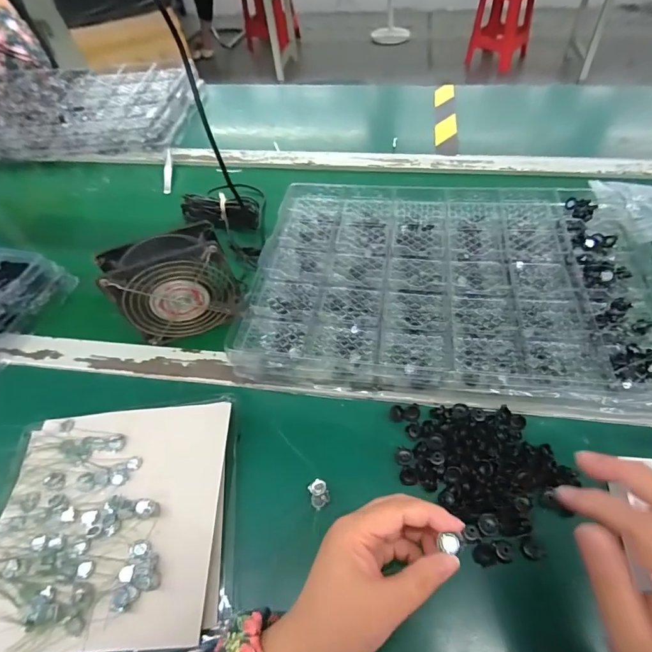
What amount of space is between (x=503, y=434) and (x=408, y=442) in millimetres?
88

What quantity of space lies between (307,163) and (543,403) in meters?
0.556

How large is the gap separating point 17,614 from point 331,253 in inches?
17.06

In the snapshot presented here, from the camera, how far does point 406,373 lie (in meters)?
0.385

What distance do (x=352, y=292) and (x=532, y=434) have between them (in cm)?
23.6

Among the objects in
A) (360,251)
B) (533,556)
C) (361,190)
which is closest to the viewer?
(533,556)

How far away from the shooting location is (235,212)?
0.614m

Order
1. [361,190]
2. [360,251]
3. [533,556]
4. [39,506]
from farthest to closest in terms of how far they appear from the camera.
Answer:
1. [361,190]
2. [360,251]
3. [39,506]
4. [533,556]

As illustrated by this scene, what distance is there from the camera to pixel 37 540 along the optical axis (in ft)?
1.078

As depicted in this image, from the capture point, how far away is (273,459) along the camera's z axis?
38.8 centimetres

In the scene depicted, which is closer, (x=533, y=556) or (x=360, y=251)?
(x=533, y=556)

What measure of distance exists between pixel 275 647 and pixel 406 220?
0.478 m

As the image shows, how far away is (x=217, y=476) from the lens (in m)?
0.342

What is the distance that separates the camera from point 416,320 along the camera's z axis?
41.4 centimetres

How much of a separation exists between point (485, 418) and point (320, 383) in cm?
17.0

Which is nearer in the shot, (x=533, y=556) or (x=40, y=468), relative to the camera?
(x=533, y=556)

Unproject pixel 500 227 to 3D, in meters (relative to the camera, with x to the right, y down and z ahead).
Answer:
(0.231, -0.129, 0.504)

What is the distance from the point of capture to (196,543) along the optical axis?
12.24 inches

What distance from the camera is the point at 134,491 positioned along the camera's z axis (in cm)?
34.4

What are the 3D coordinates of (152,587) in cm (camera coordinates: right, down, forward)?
(-12.7, 19.5, 29.0)

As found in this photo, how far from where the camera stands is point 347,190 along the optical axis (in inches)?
22.50

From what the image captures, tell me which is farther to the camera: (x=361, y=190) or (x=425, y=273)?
(x=361, y=190)

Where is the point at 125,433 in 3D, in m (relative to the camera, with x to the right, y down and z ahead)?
(-0.186, 0.103, 0.379)
